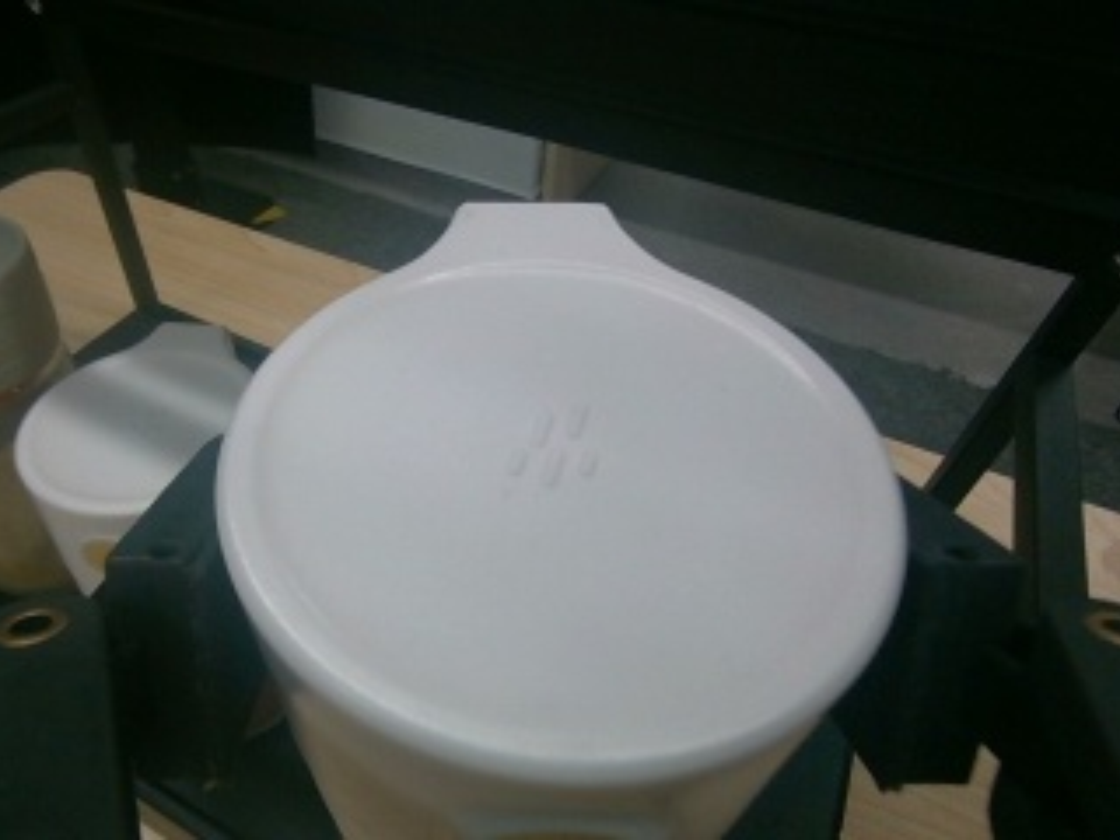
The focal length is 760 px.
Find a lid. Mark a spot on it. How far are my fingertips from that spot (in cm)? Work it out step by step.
Where the fingertips would meet: at (514, 465), depth ≈ 11.2 cm
Lid: at (561, 502), depth ≈ 7.2 cm
Ahead = object depth − fingertip depth = 7.2 − 11.2 = -4.0 cm
Right of the fingertips ≈ 0.1 cm
Down from the fingertips ≈ 0.1 cm
Straight-line distance = √(ahead² + right² + down²) = √((-4.0)² + 0.1² + 0.1²) = 4.0 cm
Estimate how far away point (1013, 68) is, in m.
0.188
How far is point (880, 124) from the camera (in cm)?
20.8
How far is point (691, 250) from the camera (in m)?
1.776
